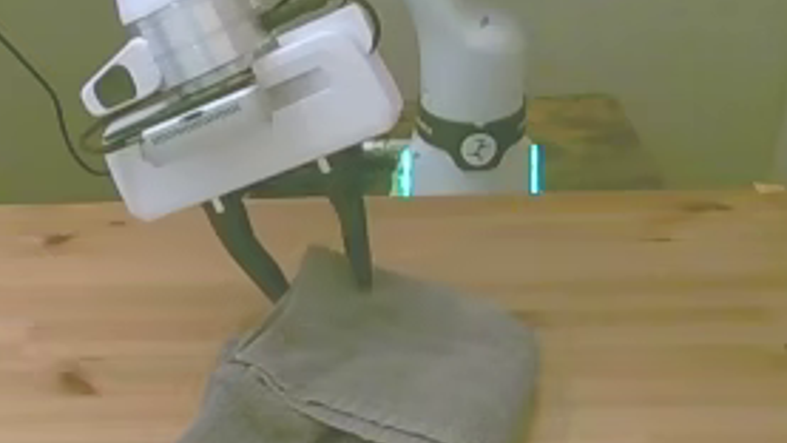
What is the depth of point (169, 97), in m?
0.720
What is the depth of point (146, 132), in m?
0.741
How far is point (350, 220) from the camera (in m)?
0.736
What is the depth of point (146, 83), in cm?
70.2
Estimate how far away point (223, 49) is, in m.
0.680
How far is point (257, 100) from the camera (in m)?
0.712
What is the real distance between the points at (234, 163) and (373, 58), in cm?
11.3
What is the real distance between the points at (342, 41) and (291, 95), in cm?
4.9
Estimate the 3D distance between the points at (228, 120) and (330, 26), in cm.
9.3
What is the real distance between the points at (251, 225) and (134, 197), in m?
0.082
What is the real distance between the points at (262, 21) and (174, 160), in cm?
11.1
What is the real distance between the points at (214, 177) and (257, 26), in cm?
10.5
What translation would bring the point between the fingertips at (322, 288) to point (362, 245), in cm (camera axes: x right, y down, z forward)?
2.6, -2.9, -2.7
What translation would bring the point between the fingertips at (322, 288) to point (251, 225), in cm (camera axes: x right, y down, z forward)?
-4.9, -4.3, -0.2
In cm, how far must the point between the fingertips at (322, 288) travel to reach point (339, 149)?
10.6
